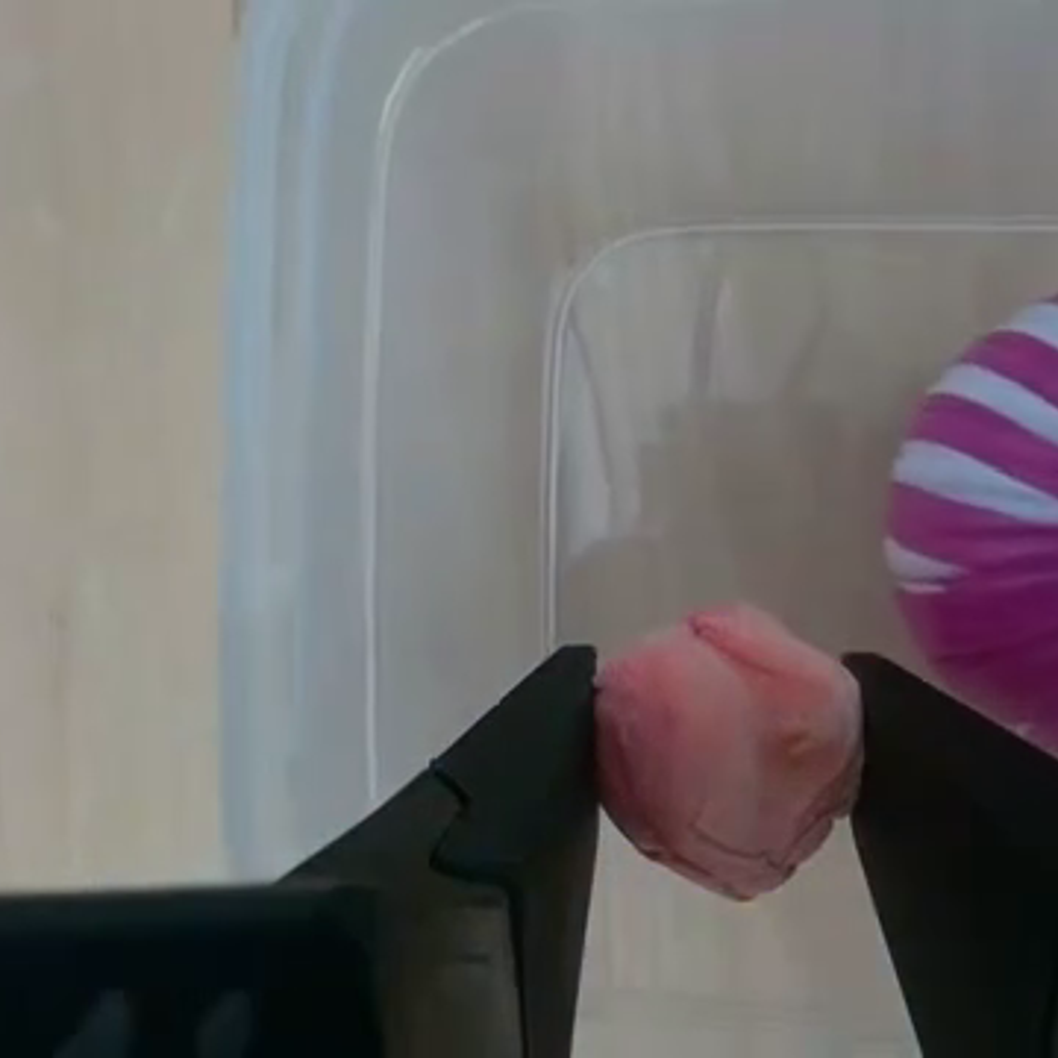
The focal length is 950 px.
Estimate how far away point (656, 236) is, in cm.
13.6
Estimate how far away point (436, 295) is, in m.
0.140
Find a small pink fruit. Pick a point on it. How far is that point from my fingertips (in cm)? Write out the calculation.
Where the fingertips would meet: at (736, 704), depth ≈ 11.0 cm
Small pink fruit: at (727, 747), depth ≈ 8.8 cm
Ahead = object depth − fingertip depth = 8.8 − 11.0 = -2.2 cm
Right of the fingertips ≈ -0.3 cm
Down from the fingertips ≈ 0.0 cm
Distance = √(ahead² + right² + down²) = √((-2.2)² + (-0.3)² + 0.0²) = 2.2 cm
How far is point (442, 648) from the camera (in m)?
0.142
